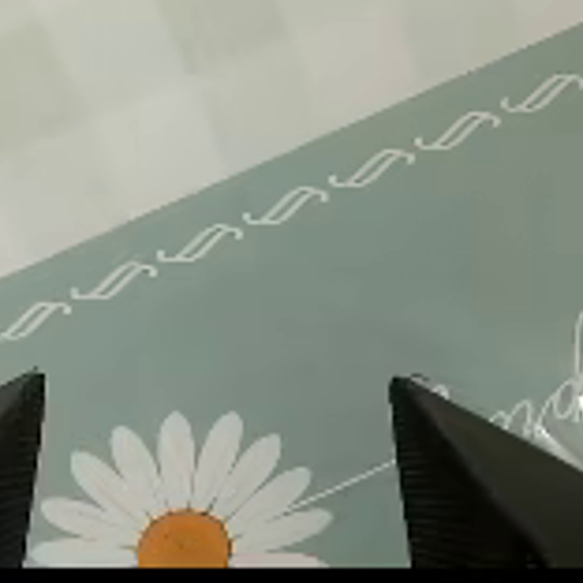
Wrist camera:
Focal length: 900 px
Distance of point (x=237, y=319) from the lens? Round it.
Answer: 14 inches
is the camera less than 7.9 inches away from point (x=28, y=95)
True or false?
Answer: false
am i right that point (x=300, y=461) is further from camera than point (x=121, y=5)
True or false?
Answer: true
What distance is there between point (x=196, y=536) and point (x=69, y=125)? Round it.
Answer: 7 inches
